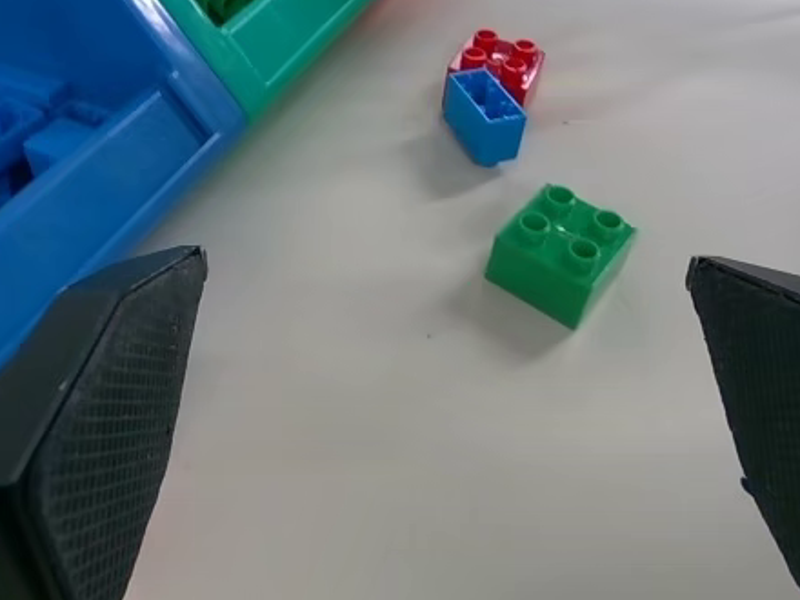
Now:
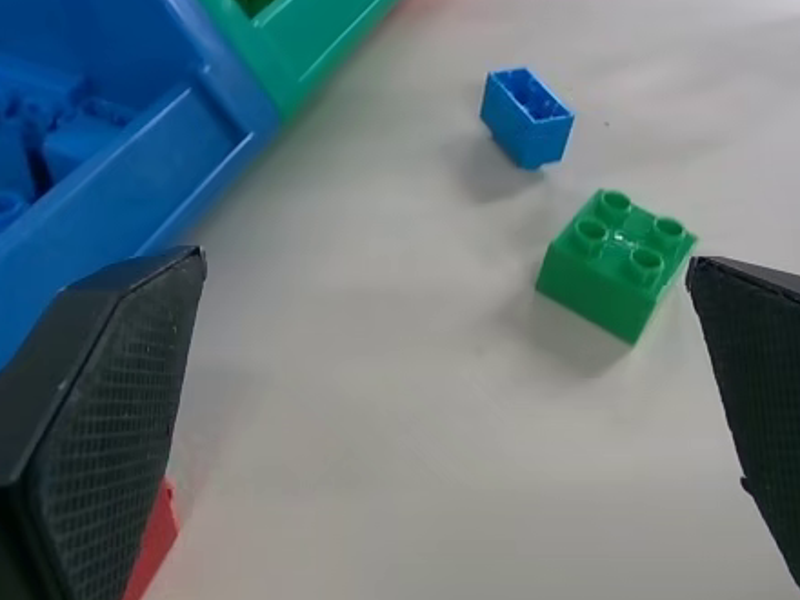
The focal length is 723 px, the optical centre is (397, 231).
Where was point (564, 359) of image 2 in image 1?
[508, 342]
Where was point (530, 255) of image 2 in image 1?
[481, 246]
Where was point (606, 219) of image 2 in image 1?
[549, 212]
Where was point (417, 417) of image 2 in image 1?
[366, 395]
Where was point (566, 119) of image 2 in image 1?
[519, 118]
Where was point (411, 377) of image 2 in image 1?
[364, 359]
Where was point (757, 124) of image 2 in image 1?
[709, 122]
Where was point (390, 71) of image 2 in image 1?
[359, 73]
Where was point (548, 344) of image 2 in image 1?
[494, 329]
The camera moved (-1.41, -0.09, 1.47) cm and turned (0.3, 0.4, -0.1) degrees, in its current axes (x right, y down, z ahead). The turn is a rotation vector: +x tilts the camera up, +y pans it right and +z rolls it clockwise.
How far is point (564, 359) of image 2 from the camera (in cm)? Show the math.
Match in image 1: (508, 342)
Lens distortion: small
Corrected for the turn = (508, 342) rotated by (-0.3, -0.4, 0.1) degrees = (503, 346)
Shift in x = 503 - 564 = -61 px
Pixels from centre = 503 - 397 = 106 px
Depth = (focal length * move right - pixels from centre * move ahead) / shift = (723 * (-1.41) - 106 * 1.47) / (-61) = (-1019.43 - 155.82) / (-61) = -1175.25 / (-61) = 19.3 cm
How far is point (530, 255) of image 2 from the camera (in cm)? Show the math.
Match in image 1: (481, 246)
Lens distortion: small
Corrected for the turn = (481, 246) rotated by (-0.3, -0.4, 0.1) degrees = (476, 250)
Shift in x = 476 - 530 = -54 px
Pixels from centre = 476 - 397 = 79 px
Depth = (focal length * move right - pixels from centre * move ahead) / shift = (723 * (-1.41) - 79 * 1.47) / (-54) = (-1019.43 - 116.13) / (-54) = -1135.56 / (-54) = 21.0 cm
